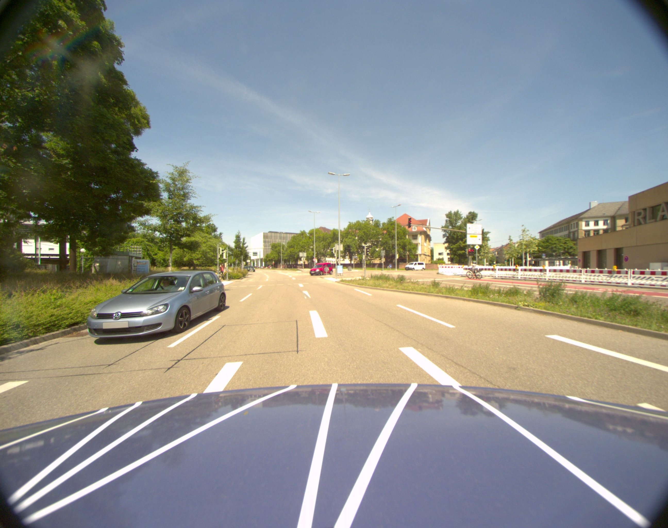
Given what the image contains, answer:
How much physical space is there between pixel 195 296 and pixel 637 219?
34.3 m

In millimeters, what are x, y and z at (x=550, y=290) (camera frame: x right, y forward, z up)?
(7164, 7826, -807)

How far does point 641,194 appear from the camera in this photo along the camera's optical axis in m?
20.3

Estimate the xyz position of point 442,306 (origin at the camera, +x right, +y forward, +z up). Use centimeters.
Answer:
(385, 843, -143)

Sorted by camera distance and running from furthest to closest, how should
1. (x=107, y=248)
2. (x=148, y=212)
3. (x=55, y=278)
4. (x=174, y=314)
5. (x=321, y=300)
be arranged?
1. (x=55, y=278)
2. (x=107, y=248)
3. (x=148, y=212)
4. (x=321, y=300)
5. (x=174, y=314)

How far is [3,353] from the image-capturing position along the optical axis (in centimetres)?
462

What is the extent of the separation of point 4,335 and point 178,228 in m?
7.82

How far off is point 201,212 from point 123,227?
919 cm

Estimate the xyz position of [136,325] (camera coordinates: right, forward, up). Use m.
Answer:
(-4.13, 4.88, -1.22)

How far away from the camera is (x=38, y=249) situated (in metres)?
53.3

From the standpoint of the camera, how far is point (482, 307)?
318 inches

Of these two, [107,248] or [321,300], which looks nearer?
[321,300]

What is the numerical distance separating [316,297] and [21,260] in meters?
29.8

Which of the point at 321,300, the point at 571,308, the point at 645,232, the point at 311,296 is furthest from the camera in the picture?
the point at 645,232

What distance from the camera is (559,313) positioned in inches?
257

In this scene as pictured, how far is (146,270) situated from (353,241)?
57.7m

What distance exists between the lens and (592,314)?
579 cm

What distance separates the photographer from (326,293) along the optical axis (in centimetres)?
1319

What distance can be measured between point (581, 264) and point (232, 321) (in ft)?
133

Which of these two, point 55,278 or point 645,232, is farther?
point 645,232

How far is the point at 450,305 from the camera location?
8652 millimetres

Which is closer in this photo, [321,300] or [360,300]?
[360,300]

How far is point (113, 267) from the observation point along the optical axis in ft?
75.7
